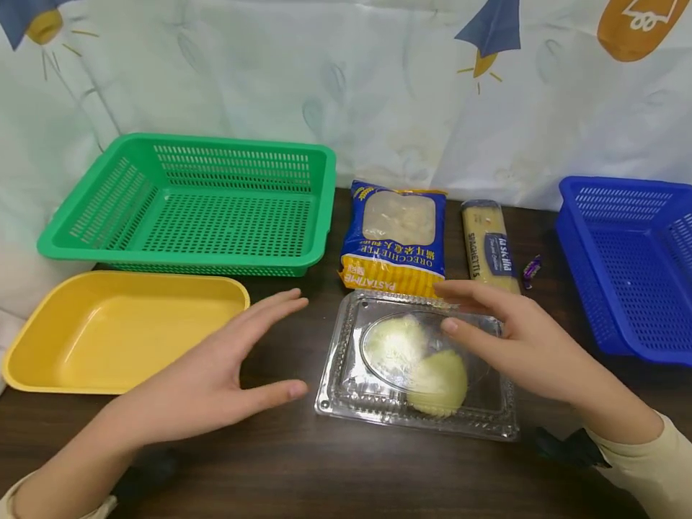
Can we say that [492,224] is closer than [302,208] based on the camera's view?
Yes

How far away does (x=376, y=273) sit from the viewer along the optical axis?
0.497 m

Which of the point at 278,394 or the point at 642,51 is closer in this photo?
the point at 278,394

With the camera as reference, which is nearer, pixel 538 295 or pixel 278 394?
pixel 278 394

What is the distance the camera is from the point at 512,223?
2.130 ft

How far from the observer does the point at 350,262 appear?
1.648 feet

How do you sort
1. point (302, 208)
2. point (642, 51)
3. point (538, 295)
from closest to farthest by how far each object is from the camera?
point (642, 51) < point (538, 295) < point (302, 208)

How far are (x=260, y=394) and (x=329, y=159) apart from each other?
40.3 centimetres

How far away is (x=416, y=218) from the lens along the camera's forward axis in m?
0.565

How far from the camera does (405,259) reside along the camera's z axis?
0.508 m

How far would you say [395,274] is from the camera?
49.5 cm

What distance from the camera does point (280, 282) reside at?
541 mm

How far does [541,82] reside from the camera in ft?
1.481

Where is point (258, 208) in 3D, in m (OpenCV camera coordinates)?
(-0.155, -0.101, 0.625)

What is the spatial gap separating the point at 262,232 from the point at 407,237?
24.9 centimetres

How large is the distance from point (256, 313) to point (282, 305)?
0.086 feet

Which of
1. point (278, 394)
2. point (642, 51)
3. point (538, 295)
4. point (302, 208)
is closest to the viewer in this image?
point (278, 394)

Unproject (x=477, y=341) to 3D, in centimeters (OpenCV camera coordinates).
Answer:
(11.5, 8.0, 28.1)

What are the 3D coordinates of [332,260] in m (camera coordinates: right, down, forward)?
(-0.021, 0.002, 0.572)

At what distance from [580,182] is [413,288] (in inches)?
13.87

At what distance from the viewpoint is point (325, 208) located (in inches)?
19.32

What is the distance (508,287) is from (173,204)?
590 mm

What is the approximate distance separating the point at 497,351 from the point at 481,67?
39.1 centimetres
